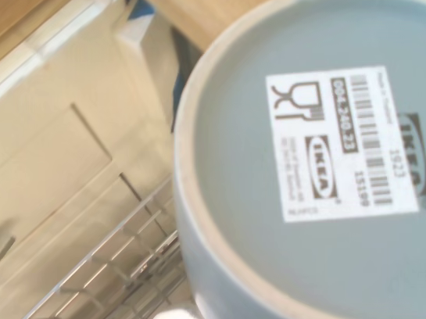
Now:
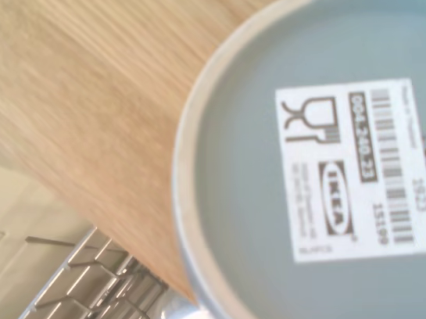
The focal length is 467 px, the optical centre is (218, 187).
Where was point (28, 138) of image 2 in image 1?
[221, 23]
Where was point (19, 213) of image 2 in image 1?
[127, 144]
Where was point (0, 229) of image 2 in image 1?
[111, 153]
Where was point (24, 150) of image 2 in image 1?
[217, 30]
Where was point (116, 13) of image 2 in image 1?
out of view
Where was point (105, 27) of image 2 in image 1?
out of view
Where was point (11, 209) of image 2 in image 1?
[124, 137]
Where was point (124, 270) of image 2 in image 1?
hidden
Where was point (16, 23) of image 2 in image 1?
out of view
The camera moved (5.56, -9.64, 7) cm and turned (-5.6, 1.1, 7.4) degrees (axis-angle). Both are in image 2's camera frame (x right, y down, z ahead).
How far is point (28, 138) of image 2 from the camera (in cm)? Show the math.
Match in image 1: (221, 23)
Lens distortion: small
With the camera's turn undone = (221, 23) rotated by (5.6, -1.1, -7.4) degrees = (187, -29)
Shift in y = -29 - 138 = -167 px
Pixels from centre = -29 - 187 = -216 px
Depth = (focal length · move down - pixels from centre · move ahead) / shift = (467 · (-9.64) - (-216) · 7) / (-167) = (-4501.88 - (-1512)) / (-167) = -2989.88 / (-167) = 17.9 cm
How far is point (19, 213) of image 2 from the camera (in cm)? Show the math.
Match in image 1: (127, 144)
Lens distortion: small
With the camera's turn undone = (127, 144) rotated by (5.6, -1.1, -7.4) degrees = (109, 110)
Shift in y = 110 - 213 = -103 px
Pixels from centre = 110 - 187 = -77 px
Depth = (focal length · move down - pixels from centre · move ahead) / shift = (467 · (-9.64) - (-77) · 7) / (-103) = (-4501.88 - (-539)) / (-103) = -3962.88 / (-103) = 38.5 cm
